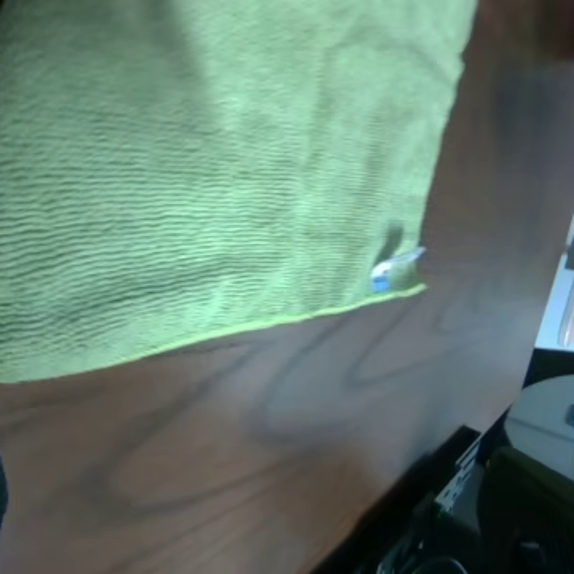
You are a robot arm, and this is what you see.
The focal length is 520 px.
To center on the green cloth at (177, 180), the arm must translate left.
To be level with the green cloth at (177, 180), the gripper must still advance 4 in.
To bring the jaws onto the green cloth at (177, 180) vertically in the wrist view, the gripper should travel 1 in up.
